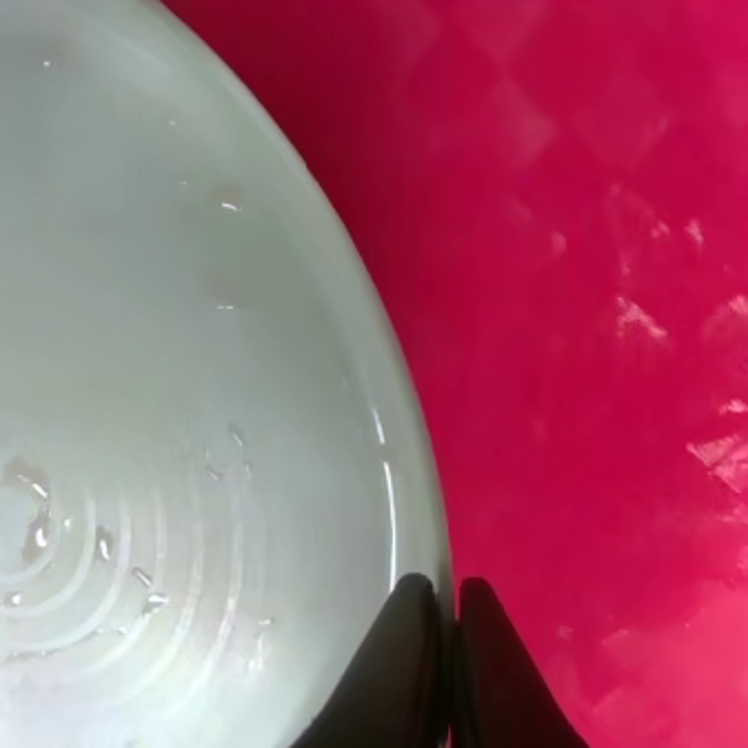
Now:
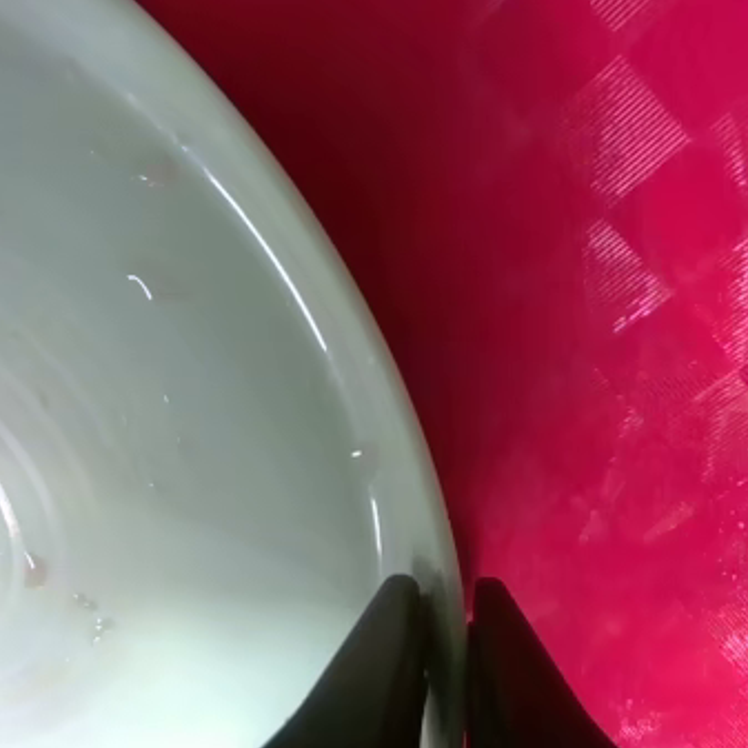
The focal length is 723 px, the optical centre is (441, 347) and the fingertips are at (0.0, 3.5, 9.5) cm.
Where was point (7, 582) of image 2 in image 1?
[80, 553]
